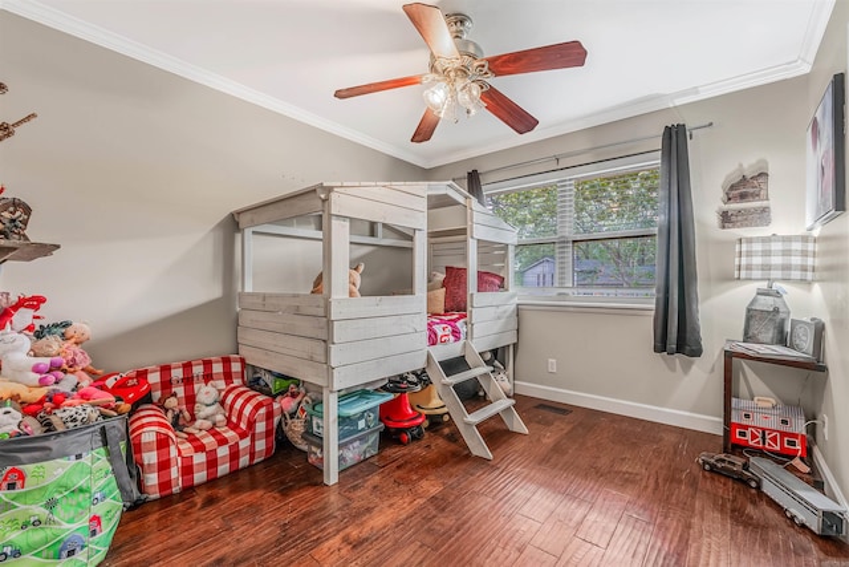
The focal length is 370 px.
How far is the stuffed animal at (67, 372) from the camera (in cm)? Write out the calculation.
Endpoints: (35, 339), (74, 390)
Real size: about 30.2 cm
Size in the image = sqrt((74 - 35)^2 + (390 - 339)^2) = 64 px
Distance = focal length * real size / size in the image = 370 * 30.2 / 64 = 174.6 cm
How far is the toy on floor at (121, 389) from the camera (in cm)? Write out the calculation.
Endpoints: (93, 382), (150, 399)
Real size: about 33.2 cm
Size in the image = sqrt((150 - 93)^2 + (399 - 382)^2) = 59 px
Distance = focal length * real size / size in the image = 370 * 33.2 / 59 = 208.2 cm
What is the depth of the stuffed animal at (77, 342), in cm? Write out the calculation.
Endpoints: (76, 322), (92, 377)
Real size: about 29.3 cm
Size in the image = sqrt((92 - 76)^2 + (377 - 322)^2) = 57 px
Distance = focal length * real size / size in the image = 370 * 29.3 / 57 = 190.2 cm
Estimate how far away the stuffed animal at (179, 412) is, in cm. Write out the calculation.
Endpoints: (166, 396), (189, 435)
Real size: about 27.4 cm
Size in the image = sqrt((189 - 166)^2 + (435 - 396)^2) = 45 px
Distance = focal length * real size / size in the image = 370 * 27.4 / 45 = 225.3 cm
